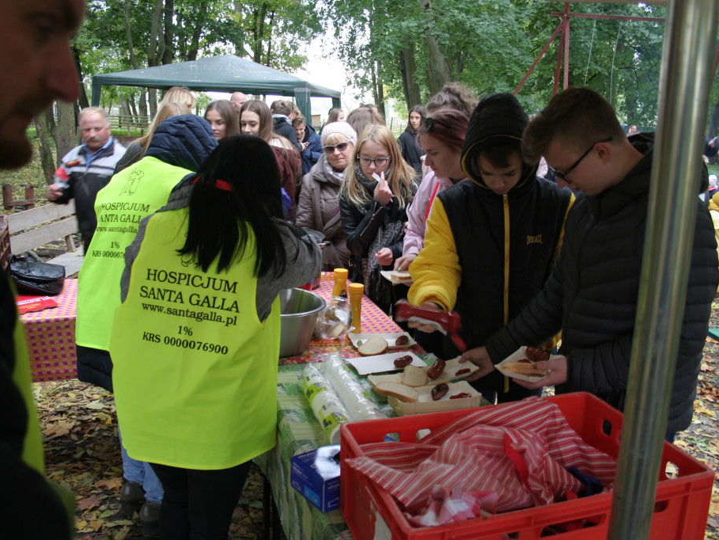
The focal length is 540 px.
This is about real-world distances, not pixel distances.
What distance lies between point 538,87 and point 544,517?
1689cm

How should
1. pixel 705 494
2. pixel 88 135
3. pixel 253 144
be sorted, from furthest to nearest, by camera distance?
pixel 88 135 → pixel 253 144 → pixel 705 494

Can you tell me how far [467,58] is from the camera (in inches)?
623

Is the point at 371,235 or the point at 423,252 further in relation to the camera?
the point at 371,235

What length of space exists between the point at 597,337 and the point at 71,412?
3834 mm

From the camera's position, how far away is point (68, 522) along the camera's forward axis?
0.55m

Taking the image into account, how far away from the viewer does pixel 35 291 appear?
3.18 meters

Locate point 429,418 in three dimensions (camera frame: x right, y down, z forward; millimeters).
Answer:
(186, 391, 1427)

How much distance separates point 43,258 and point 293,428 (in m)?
7.11

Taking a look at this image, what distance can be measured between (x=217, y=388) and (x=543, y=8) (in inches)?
661

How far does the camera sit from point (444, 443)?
1.24 m

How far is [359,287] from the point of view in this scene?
2652 mm

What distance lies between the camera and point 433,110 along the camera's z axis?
2834 millimetres

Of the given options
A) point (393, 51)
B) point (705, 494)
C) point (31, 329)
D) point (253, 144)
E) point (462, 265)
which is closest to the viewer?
point (705, 494)

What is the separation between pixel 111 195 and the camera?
2357 mm

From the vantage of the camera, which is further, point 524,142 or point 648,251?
point 524,142

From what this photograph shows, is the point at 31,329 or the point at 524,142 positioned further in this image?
the point at 31,329

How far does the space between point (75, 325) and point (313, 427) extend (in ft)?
5.17

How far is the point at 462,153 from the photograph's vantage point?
7.18ft

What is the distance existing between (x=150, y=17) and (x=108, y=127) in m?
16.9

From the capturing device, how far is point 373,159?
3822 millimetres

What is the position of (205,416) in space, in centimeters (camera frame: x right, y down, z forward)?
(-48, 46, 170)

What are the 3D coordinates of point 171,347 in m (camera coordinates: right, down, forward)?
(-0.59, 0.24, 1.69)
